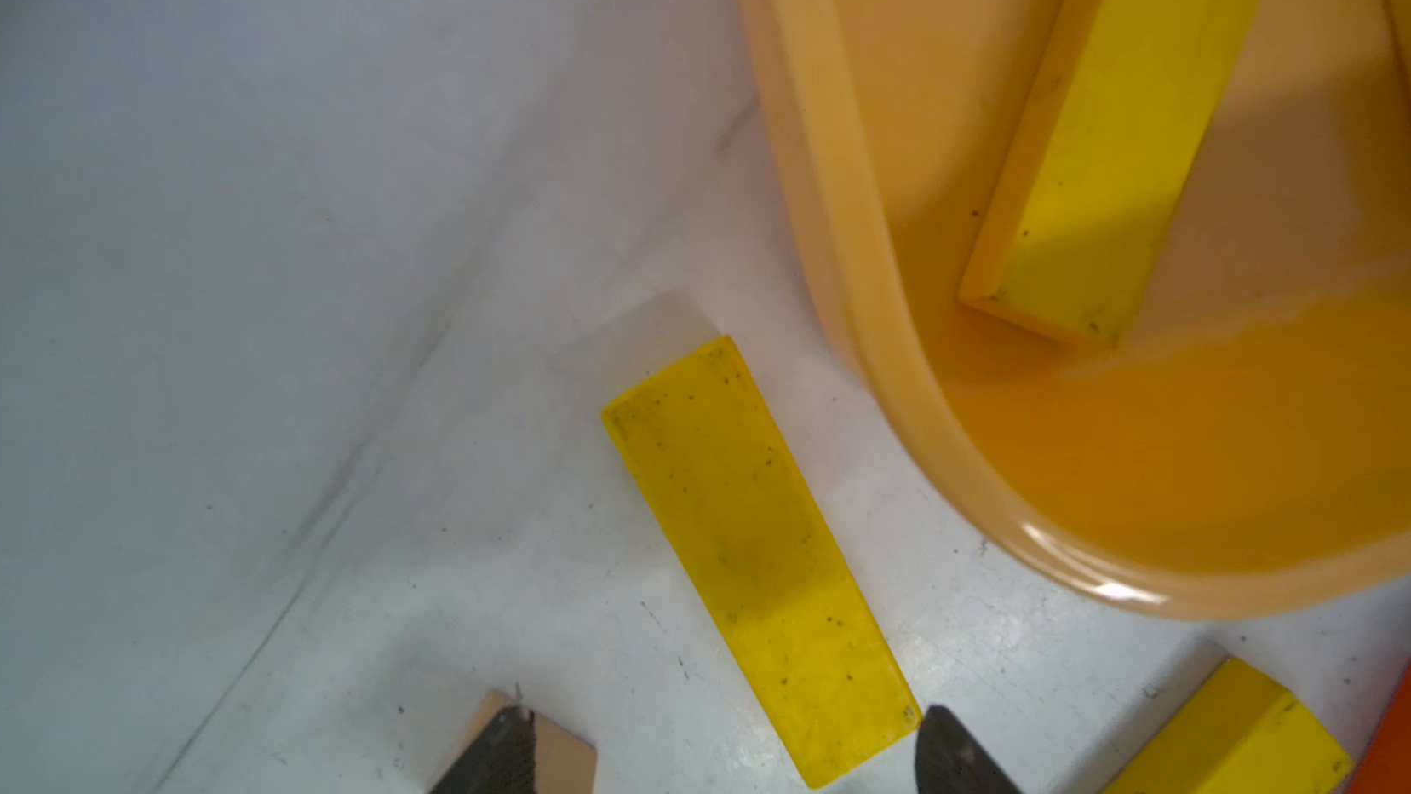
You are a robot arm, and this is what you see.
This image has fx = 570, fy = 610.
How about the yellow bar near (691,424), does it exceed 1.3 centimeters across?
Yes
Okay, and how long is the yellow bar near (691,424)? Use a full sentence.
From one end to the other, the yellow bar near (691,424) is roughly 9 centimeters.
